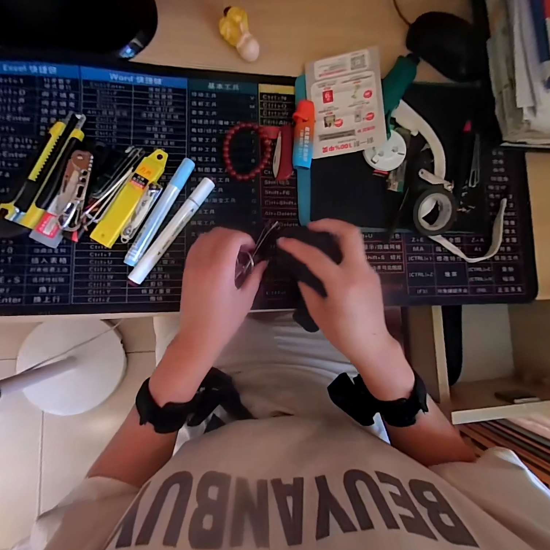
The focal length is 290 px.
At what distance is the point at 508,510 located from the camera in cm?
22.3

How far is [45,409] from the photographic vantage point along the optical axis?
913mm

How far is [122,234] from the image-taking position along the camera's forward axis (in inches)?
12.64

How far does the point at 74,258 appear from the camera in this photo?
318 mm

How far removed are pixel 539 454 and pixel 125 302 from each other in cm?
85.9

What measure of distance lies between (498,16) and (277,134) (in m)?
0.311

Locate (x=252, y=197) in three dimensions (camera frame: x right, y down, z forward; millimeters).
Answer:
(-27, -95, 348)

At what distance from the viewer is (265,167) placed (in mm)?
350

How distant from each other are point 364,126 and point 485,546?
0.397 m

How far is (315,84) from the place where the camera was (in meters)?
0.363

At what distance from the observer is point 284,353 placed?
1.752ft

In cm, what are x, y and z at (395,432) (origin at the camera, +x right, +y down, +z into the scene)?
(15.0, 19.7, 35.5)

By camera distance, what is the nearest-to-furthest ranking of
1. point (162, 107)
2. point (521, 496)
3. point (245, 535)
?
point (245, 535) < point (521, 496) < point (162, 107)

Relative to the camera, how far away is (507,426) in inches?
26.53

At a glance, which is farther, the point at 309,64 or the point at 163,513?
the point at 309,64

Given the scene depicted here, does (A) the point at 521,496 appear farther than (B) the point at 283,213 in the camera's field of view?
No

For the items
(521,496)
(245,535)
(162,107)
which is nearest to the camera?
(245,535)

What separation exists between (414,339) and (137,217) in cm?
45.5

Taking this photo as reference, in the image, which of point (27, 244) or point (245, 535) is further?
point (27, 244)

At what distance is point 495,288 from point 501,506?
0.252 meters

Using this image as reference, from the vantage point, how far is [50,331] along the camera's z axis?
900 mm

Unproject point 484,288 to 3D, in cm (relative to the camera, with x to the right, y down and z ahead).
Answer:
(27.8, 1.8, 37.8)

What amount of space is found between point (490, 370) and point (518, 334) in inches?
3.36
